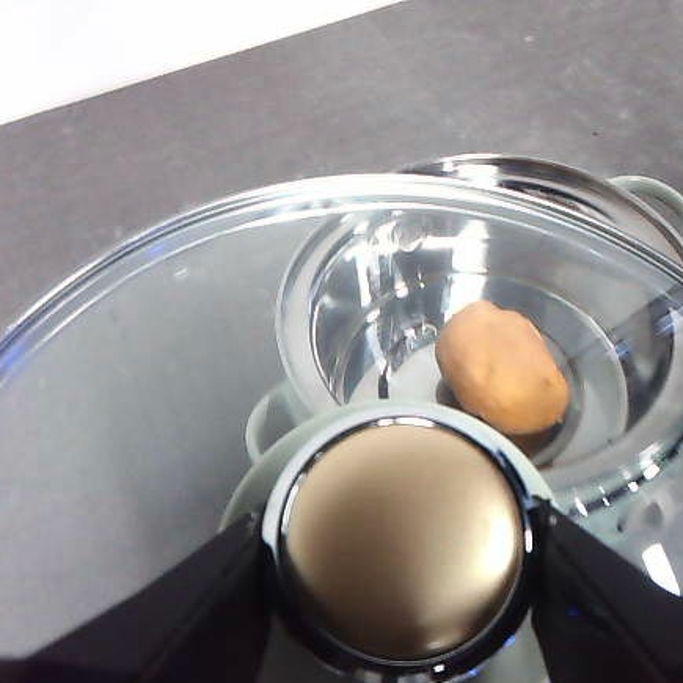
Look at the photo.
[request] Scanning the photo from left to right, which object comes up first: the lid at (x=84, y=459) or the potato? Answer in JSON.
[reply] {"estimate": "the lid"}
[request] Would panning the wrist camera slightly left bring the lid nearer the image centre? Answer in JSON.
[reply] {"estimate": "yes"}
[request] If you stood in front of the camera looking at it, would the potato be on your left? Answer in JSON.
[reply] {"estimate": "yes"}
